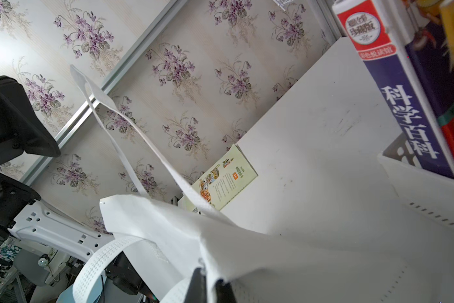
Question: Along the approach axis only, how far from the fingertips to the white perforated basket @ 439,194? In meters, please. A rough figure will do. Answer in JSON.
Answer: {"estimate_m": 0.11}

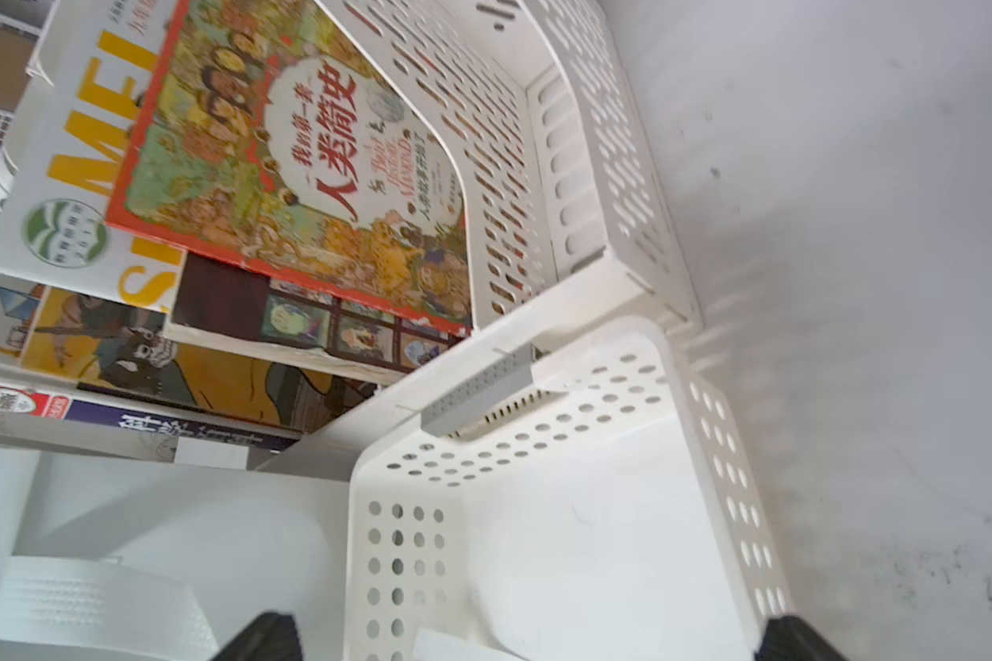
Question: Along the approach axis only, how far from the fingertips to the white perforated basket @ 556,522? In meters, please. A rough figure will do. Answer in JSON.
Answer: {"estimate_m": 0.17}

